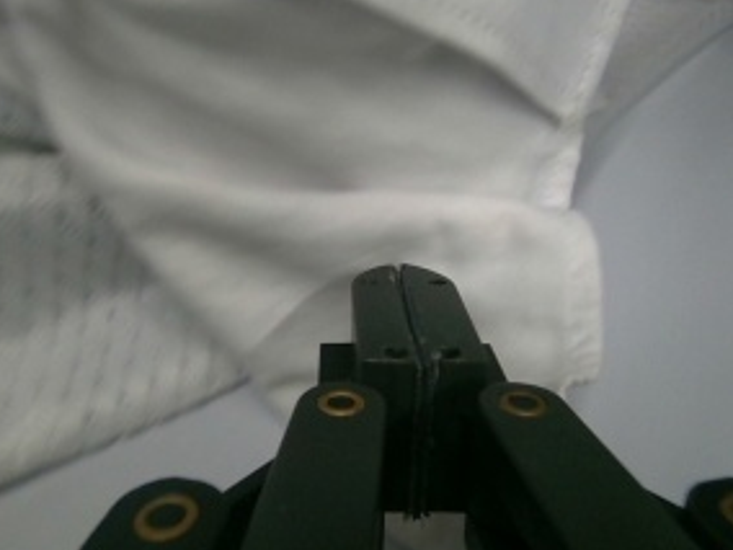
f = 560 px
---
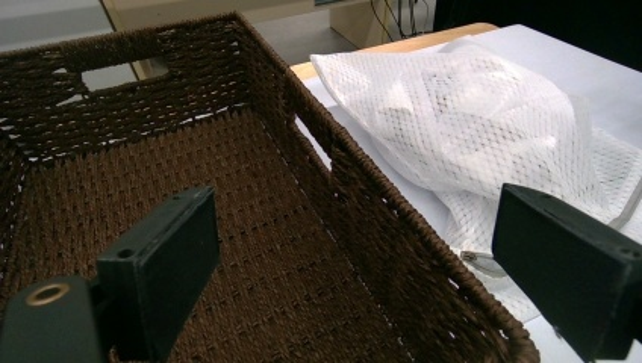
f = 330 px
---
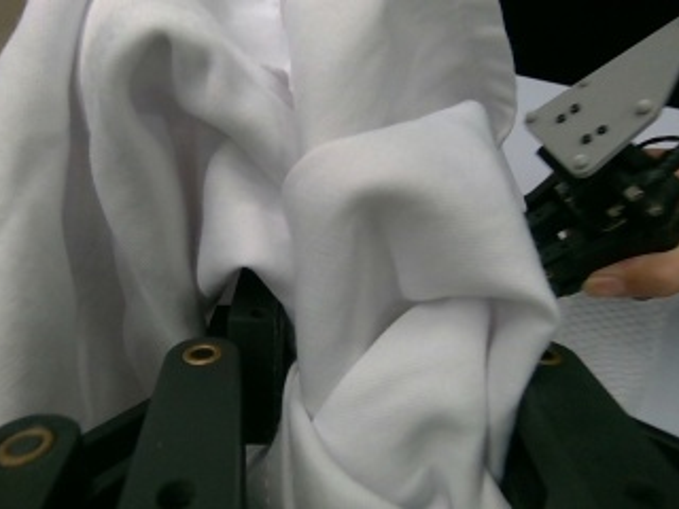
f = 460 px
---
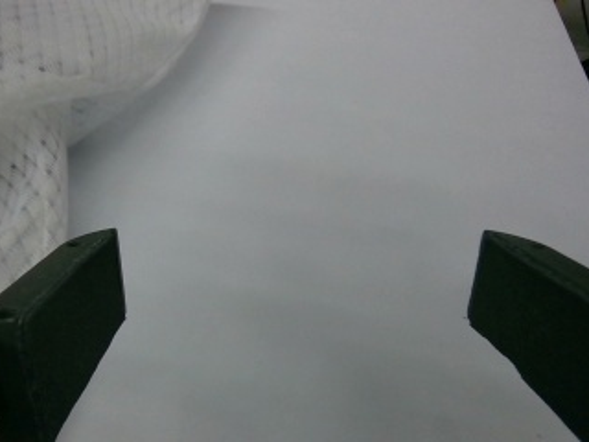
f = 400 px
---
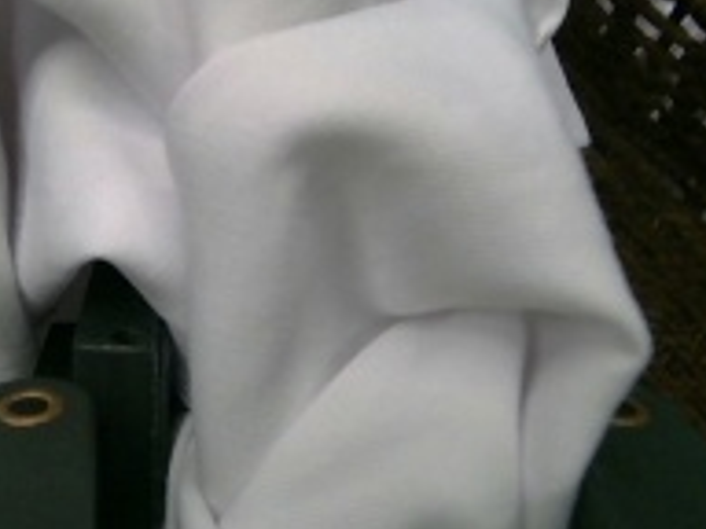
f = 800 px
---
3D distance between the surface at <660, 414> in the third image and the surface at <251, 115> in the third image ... 33.8 cm
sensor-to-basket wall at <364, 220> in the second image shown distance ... 21.8 cm
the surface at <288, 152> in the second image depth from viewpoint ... 32.7 cm
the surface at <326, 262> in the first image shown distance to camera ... 10.5 cm
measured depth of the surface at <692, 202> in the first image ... 14.1 cm
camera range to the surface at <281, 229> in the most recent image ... 6.7 cm
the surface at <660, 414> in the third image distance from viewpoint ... 30.7 cm
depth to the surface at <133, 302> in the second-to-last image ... 14.1 cm
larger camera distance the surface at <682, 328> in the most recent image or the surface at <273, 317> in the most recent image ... The surface at <682, 328> in the most recent image
